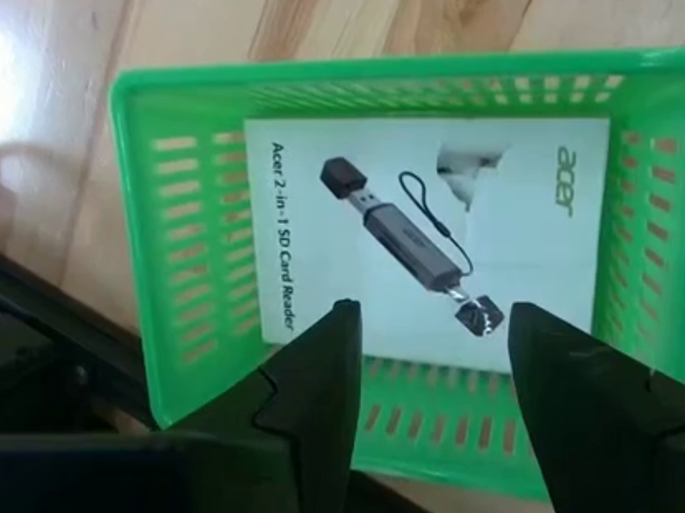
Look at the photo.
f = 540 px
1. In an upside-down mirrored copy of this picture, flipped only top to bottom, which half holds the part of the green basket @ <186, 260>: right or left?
Left.
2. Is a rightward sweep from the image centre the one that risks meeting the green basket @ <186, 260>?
No.
